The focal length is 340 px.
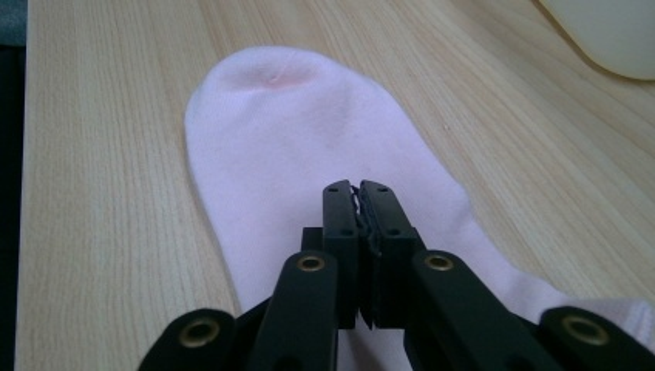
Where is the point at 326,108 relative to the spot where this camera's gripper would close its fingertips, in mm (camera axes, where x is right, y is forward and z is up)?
(-9, 12, 35)

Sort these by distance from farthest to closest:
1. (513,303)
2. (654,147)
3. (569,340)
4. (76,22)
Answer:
1. (76,22)
2. (654,147)
3. (513,303)
4. (569,340)

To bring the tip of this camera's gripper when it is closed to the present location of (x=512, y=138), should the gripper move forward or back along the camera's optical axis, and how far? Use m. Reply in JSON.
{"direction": "forward", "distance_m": 0.023}

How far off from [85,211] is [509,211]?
0.494 feet

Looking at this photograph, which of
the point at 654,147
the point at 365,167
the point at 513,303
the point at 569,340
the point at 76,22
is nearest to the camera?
the point at 569,340

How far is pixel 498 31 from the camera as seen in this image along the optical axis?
168 mm

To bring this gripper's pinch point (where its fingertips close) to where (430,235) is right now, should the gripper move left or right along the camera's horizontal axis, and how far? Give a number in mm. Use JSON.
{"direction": "right", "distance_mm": 22}

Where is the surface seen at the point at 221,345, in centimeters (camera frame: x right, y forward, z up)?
(-1.5, 4.9, -2.3)

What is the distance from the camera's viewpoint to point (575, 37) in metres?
0.159

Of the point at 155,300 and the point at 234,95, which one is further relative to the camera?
the point at 234,95

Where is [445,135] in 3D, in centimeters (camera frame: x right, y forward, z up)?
(4.8, 13.6, 2.0)

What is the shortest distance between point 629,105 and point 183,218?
0.621 feet

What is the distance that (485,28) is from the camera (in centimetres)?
16.9

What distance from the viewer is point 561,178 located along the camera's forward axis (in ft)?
0.415

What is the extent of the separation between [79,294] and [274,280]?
0.064 m

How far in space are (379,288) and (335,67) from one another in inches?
3.64

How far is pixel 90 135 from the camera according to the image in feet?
0.441

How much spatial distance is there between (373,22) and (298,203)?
115mm

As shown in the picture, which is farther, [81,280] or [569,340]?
[81,280]

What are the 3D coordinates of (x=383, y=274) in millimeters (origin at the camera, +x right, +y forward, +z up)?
(12, 69, -18)

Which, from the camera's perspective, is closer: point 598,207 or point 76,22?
point 598,207

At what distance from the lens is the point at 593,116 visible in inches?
5.57

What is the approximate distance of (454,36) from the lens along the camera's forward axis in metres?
0.166

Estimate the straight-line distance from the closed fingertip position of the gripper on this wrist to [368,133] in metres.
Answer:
0.027

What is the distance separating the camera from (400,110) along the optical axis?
12.8cm

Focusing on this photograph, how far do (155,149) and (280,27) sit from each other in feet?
0.285

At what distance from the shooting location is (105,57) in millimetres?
157
